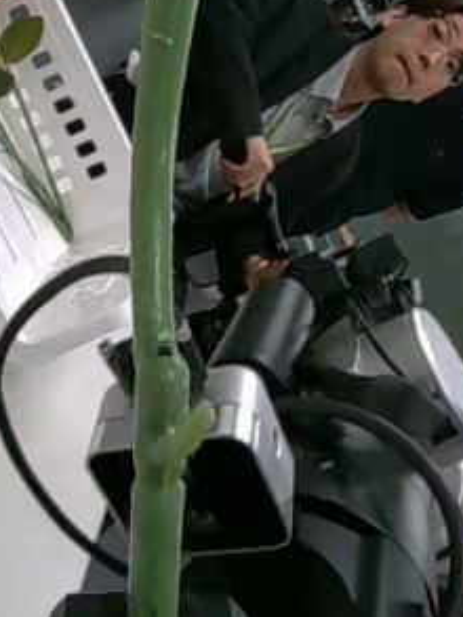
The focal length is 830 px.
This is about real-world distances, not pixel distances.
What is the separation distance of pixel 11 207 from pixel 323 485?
57.8 centimetres

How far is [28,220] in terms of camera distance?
779 millimetres

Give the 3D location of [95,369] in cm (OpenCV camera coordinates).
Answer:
(-13.7, 6.0, 83.9)

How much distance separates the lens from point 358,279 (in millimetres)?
1155

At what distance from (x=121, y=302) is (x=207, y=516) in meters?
0.46

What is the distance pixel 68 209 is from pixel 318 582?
0.67 m

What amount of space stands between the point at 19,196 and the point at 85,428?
22.9cm

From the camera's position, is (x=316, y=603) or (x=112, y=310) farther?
(x=112, y=310)

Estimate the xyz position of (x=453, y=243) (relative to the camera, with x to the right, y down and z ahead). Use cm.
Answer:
(134.0, -40.9, 514.5)

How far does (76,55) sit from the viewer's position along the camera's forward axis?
2.564 ft

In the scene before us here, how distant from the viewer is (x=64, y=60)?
2.568 ft

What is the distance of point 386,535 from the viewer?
0.24m

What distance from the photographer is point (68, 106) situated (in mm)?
802

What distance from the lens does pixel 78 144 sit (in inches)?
32.19

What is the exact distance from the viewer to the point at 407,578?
0.774 ft
